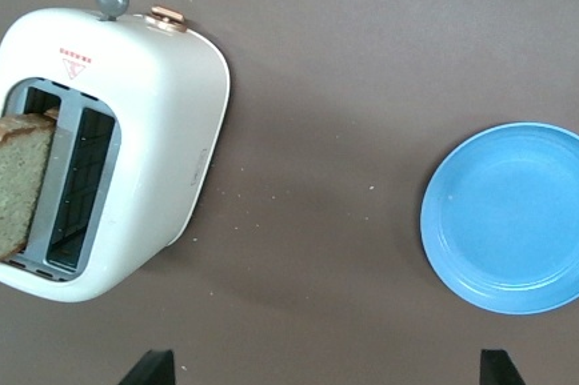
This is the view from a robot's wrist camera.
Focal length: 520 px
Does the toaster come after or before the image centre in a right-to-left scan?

after

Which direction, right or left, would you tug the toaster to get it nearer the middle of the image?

right

